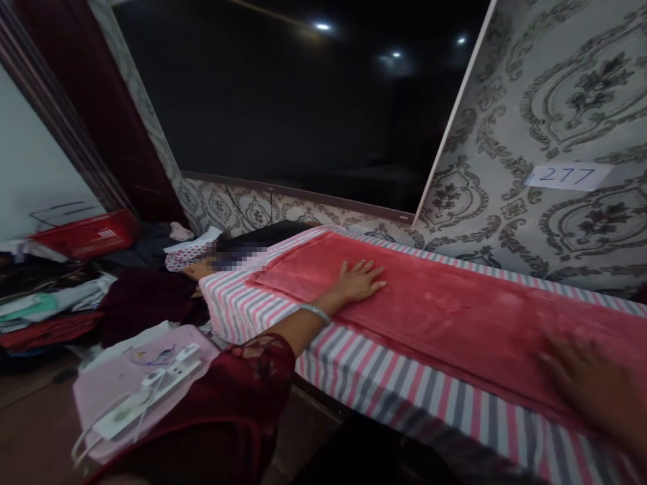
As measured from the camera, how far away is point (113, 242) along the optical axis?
1.34m

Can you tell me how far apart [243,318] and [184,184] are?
141.1cm

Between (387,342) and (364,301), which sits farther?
(364,301)

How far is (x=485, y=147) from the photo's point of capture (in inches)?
20.09

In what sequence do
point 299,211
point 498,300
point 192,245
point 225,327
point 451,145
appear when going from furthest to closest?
point 192,245 > point 299,211 > point 225,327 > point 451,145 > point 498,300

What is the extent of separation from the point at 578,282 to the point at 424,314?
549mm

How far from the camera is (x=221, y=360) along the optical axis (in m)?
0.26

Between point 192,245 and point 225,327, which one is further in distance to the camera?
point 192,245

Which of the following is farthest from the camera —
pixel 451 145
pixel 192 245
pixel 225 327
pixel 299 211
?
pixel 192 245

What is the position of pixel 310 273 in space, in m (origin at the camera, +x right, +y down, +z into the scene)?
(-0.034, 0.107, 0.575)

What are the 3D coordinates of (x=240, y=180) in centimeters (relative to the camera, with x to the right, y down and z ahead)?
(-40.4, -39.5, 109.6)

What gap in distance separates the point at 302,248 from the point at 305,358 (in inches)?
14.47

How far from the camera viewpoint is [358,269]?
530 millimetres

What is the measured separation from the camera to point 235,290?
1.783 feet

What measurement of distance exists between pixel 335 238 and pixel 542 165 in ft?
1.92

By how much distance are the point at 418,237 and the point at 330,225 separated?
36.5cm

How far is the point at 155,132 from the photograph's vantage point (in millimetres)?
1277

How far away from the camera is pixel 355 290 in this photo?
0.44 meters

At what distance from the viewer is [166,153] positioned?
132.7 cm

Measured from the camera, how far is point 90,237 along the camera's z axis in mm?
1288

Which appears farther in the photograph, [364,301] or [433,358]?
[364,301]

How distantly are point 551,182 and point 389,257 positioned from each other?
459 millimetres

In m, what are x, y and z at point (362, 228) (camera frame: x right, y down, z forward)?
(0.158, -0.072, 0.861)
